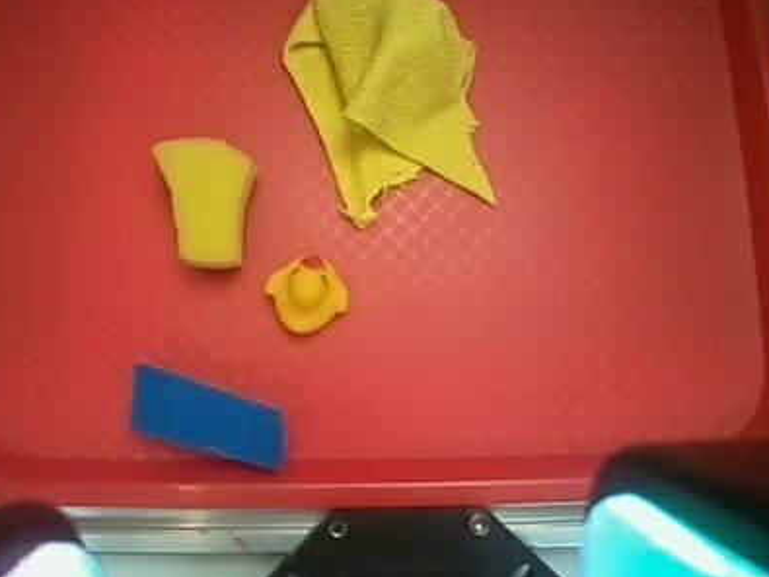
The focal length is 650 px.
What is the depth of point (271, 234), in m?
0.295
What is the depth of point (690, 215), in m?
0.303
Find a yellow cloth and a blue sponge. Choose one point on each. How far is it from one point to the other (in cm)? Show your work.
Yellow cloth: at (384, 92), depth ≈ 27.0 cm
Blue sponge: at (209, 414), depth ≈ 26.9 cm
Difference in the image plane ≈ 15.4 cm
Depth difference = 27.0 − 26.9 = 0.1 cm
Total distance = √(difference in the image plane² + depth difference²) = √(15.4² + 0.1²) = 15.4 cm
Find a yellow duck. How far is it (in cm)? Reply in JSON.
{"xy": [308, 295], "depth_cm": 27.5}
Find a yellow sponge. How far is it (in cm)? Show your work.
Pixel: (209, 203)
Opposite edges: (204, 137), (204, 268)
Size in the image = 268 − 137 = 131 px
Real size ≈ 5.7 cm
Distance from the camera = focal length × real size / size in the image = 650 × 5.7 / 131 = 28.3 cm
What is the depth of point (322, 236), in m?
0.295
